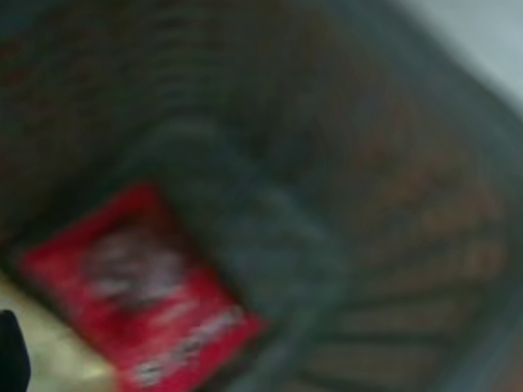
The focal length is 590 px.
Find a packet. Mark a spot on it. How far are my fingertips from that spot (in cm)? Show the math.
Where the fingertips would meet: pixel (312, 340), depth ~ 9.5 cm
Packet: pixel (131, 284), depth ~ 45.2 cm
Ahead = object depth - fingertip depth = 45.2 - 9.5 = 35.7 cm
Right of the fingertips ~ -14.2 cm
Down from the fingertips ~ 8.3 cm
Total distance = sqrt(ahead**2 + right**2 + down**2) = sqrt(35.7**2 + (-14.2)**2 + 8.3**2) = 39.3 cm
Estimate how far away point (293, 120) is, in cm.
53.2
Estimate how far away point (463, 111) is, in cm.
37.7
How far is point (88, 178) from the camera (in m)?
0.502
